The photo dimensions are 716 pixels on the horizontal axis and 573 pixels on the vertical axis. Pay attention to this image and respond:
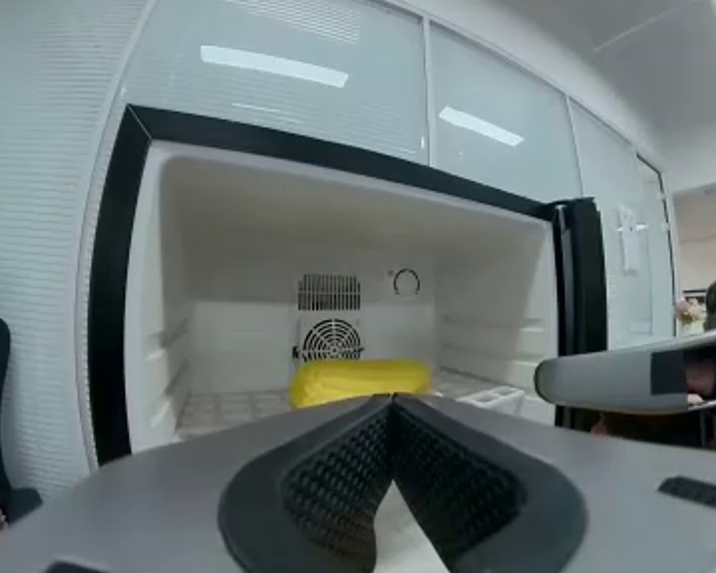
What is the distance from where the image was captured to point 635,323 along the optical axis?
63.94 inches

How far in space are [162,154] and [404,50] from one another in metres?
1.268

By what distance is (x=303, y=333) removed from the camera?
0.369 meters

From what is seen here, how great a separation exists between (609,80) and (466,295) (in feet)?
9.975

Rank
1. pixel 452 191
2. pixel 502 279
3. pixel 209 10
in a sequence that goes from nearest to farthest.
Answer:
pixel 452 191, pixel 502 279, pixel 209 10

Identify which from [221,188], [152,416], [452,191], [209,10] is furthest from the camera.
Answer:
[209,10]

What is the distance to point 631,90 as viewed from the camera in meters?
1.738

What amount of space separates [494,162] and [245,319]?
1204 millimetres

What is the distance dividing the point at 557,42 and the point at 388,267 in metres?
2.436

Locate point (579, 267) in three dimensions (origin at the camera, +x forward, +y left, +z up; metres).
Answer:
(0.264, -0.231, 0.015)

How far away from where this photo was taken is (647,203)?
1854 millimetres

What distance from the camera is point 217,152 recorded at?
0.156 metres

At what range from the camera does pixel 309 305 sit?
0.383 metres

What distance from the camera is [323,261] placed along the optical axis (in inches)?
15.36

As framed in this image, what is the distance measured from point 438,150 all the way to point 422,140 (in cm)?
7.4

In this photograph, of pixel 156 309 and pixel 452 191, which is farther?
pixel 452 191

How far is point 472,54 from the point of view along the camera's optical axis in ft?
3.709

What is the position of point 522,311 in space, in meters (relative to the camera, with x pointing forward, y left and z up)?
(0.311, -0.185, -0.032)

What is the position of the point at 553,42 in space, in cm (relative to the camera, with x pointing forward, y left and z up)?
(143.4, -136.1, 170.9)

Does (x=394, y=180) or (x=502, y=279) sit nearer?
(x=394, y=180)

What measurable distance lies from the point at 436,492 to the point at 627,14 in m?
2.900

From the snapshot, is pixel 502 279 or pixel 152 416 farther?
pixel 502 279

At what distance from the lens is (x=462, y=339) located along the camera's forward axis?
0.400m
